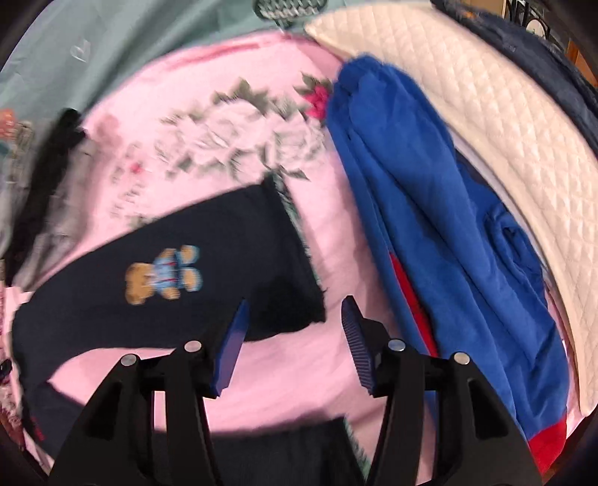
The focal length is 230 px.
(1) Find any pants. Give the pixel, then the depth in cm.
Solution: column 209, row 261, 17.1 cm
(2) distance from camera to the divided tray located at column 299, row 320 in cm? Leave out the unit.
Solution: No divided tray in this image.
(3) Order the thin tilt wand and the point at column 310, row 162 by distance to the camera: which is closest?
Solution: Can't see any thin tilt wand.
